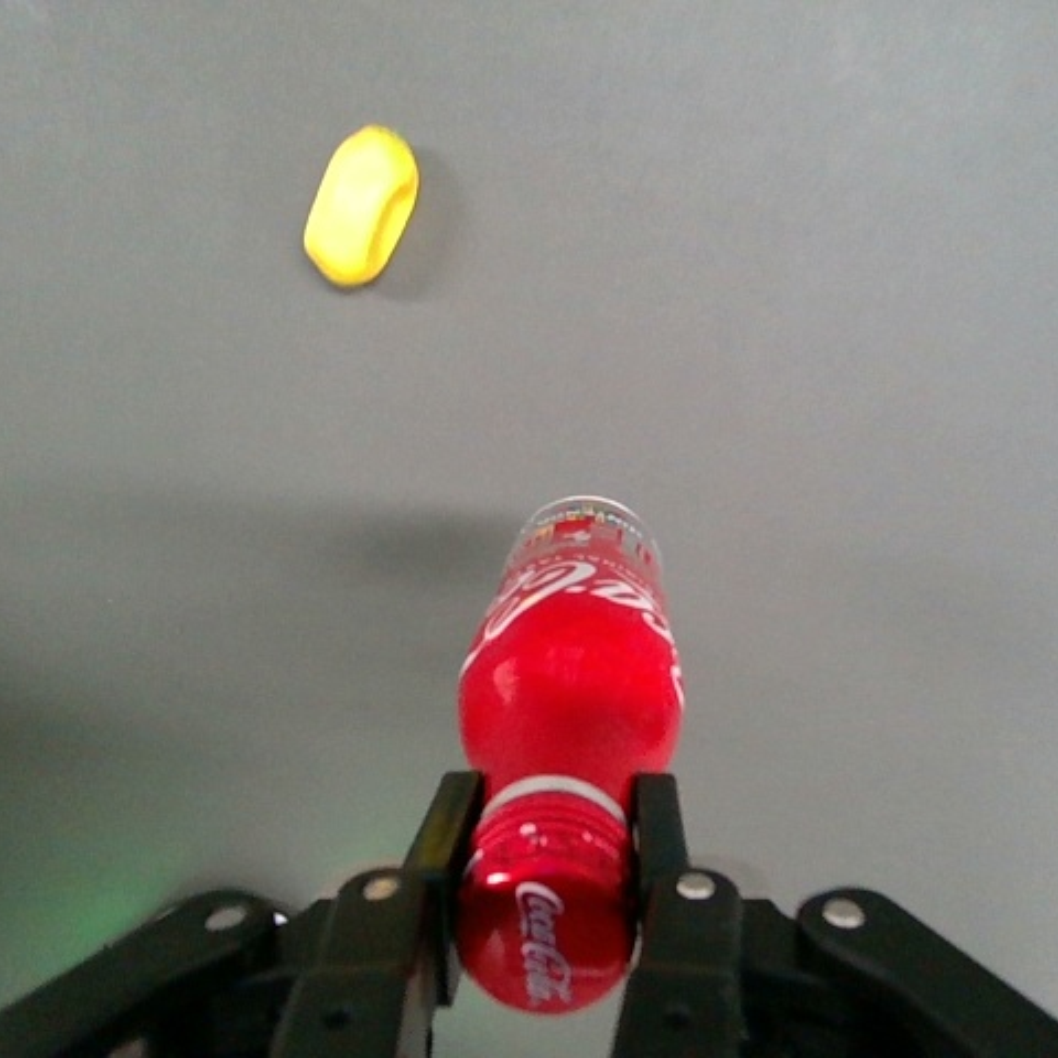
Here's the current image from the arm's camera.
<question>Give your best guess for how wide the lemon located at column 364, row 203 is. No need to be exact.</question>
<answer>approximately 5 cm</answer>
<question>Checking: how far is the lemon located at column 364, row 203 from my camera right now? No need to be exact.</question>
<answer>approximately 43 cm</answer>
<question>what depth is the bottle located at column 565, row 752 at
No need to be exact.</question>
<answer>approximately 15 cm</answer>
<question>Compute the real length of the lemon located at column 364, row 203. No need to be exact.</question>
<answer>approximately 8 cm</answer>
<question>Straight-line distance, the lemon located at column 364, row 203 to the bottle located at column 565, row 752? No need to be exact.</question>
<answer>approximately 37 cm</answer>
